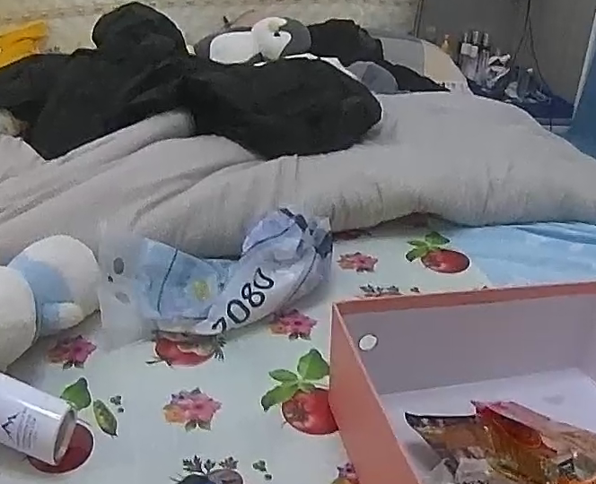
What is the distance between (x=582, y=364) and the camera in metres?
0.716

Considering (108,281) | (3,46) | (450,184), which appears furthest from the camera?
(3,46)

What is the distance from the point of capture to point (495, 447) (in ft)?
1.802

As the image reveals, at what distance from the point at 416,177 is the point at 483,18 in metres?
1.556

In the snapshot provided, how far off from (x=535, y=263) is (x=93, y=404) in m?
0.640

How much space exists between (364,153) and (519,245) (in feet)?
0.914

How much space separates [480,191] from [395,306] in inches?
17.75

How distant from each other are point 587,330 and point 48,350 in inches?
24.04

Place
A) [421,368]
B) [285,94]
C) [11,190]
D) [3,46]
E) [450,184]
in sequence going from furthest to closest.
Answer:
[3,46]
[285,94]
[450,184]
[11,190]
[421,368]

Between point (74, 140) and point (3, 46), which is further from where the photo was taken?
point (3, 46)

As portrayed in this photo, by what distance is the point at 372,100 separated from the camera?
3.986ft

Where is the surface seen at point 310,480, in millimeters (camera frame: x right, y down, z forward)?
(6, 212, 577)

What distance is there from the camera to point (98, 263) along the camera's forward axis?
76.1 cm

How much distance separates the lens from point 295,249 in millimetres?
800

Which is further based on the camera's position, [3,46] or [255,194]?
[3,46]

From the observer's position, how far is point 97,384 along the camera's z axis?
2.229 feet

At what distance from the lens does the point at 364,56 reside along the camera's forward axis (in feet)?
5.792

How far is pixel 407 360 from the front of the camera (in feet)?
2.200

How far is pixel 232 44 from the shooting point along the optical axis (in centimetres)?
170.3

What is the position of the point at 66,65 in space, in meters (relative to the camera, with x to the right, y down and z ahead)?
(-0.462, -0.349, 1.241)

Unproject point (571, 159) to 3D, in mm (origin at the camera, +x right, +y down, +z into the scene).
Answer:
(492, -160, 1157)

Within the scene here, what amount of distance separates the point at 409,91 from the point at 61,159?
0.926 meters

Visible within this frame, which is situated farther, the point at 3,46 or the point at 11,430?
the point at 3,46
